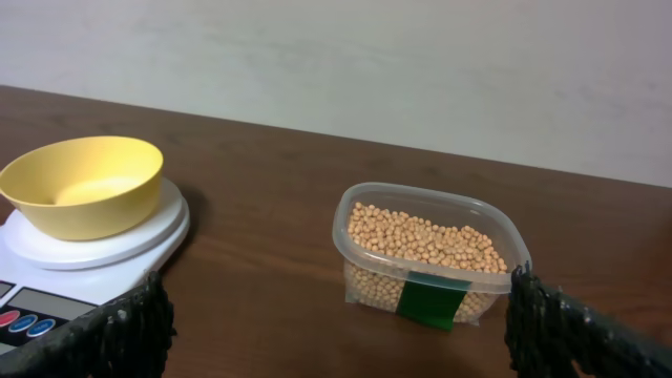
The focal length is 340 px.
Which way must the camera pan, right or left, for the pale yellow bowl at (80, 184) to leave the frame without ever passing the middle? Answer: right
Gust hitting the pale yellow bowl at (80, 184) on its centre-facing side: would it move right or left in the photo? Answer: left
